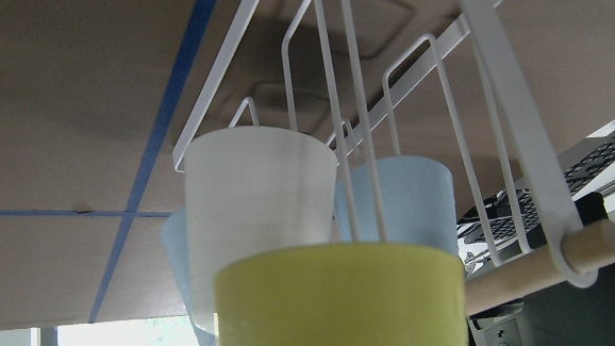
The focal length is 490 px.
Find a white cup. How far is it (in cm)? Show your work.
Location: (260, 182)
Edge pixels: (187, 229), (330, 229)
Span in the image = 330 - 187 = 143 px
Real span: about 6.3 cm
Distance = focal length * real span / span in the image = 490 * 6.3 / 143 = 21.6 cm
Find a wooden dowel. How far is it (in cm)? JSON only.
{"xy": [596, 246], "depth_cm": 15.1}
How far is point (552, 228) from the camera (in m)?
0.161
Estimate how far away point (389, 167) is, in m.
0.270
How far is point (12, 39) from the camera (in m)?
0.243
